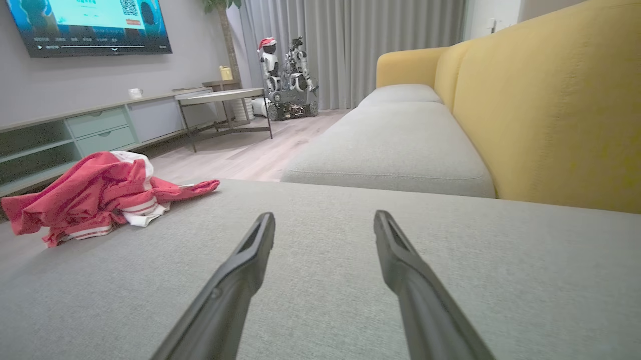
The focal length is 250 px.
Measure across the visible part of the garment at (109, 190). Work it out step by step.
Actual span ≈ 13.4 cm
Endpoints: (100, 152), (117, 224)
Span in the image = √((117 - 100)² + (224 - 152)²) = 74 px
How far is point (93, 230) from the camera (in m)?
0.399
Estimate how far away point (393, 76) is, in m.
2.662
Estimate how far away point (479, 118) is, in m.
0.804
